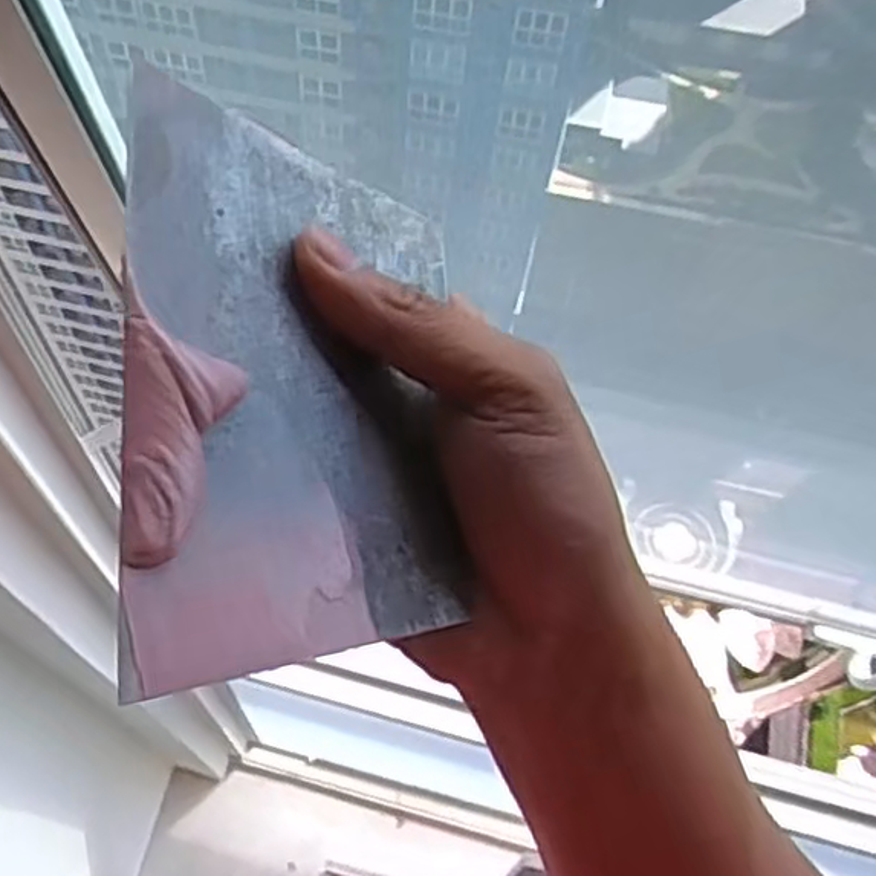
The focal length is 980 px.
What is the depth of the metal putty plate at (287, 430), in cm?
23.4
